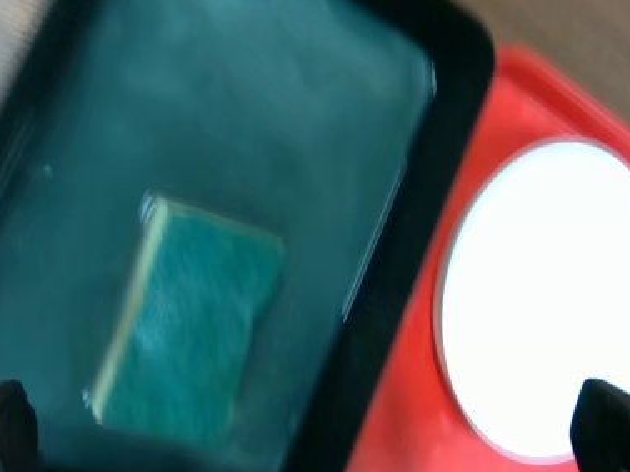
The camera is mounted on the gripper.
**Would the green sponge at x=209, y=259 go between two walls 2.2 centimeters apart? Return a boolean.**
false

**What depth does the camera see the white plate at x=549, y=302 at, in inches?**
13.2 inches

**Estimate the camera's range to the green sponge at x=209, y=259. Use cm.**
22.2 centimeters

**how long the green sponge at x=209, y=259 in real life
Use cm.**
9.2 centimeters

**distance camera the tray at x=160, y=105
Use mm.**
236 millimeters

